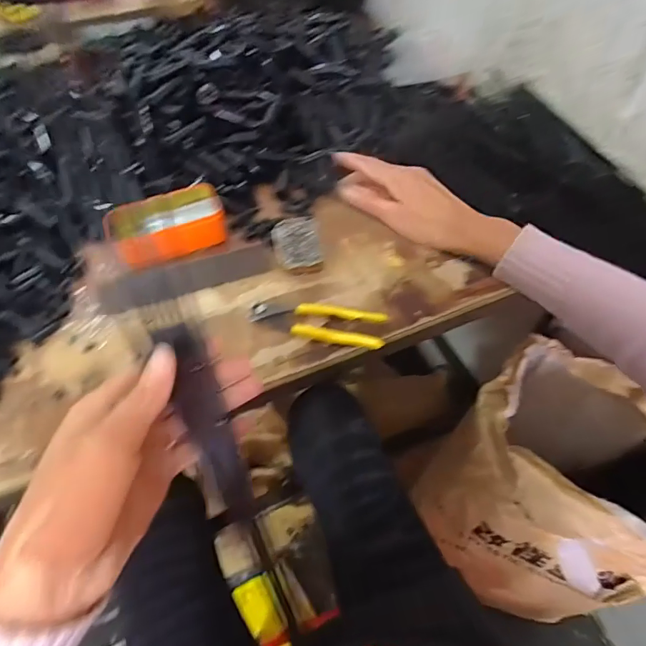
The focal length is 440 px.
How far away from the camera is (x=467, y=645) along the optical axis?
52.7 centimetres

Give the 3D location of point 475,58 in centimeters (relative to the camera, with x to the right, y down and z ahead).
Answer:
(25.4, -44.0, 73.2)

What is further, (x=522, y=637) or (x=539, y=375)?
(x=522, y=637)

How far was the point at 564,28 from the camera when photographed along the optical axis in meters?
0.588

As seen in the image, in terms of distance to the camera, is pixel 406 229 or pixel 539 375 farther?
pixel 539 375

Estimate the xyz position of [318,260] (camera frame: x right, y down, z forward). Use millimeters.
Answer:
(-6, -83, 582)

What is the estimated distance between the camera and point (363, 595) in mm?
593

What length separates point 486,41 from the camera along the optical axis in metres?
0.707

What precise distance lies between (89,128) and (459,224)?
0.561 metres

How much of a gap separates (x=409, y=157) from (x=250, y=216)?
0.877ft

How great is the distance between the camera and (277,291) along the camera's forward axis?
570 millimetres

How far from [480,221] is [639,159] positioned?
340 millimetres

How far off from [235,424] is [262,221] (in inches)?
23.32

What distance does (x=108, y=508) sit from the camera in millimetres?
210

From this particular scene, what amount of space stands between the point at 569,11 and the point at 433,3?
10.37 inches

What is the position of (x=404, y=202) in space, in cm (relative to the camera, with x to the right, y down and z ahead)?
(7.6, -11.4, 41.4)

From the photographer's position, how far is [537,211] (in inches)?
23.27

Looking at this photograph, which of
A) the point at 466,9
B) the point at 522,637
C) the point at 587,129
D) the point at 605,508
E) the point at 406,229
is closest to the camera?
the point at 406,229

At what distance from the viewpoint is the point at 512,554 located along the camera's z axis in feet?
2.280

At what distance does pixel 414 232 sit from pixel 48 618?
0.367 metres

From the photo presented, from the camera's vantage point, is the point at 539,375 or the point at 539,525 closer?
the point at 539,525

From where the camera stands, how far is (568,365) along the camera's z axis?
721mm

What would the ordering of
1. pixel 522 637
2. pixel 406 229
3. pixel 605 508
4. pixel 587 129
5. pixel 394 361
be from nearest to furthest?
pixel 406 229 → pixel 605 508 → pixel 587 129 → pixel 522 637 → pixel 394 361
